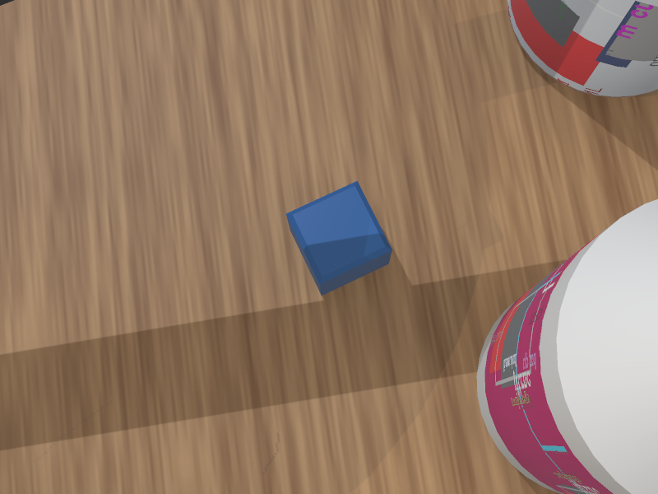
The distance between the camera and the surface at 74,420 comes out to 24.9 cm.
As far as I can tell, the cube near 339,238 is 23.7 cm from the camera.
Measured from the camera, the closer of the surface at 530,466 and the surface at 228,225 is the surface at 530,466.
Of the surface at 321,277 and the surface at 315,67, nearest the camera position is the surface at 321,277.
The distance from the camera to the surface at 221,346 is 25.4 cm.
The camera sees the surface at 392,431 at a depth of 24.7 cm.
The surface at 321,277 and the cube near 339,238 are 1.2 cm apart.
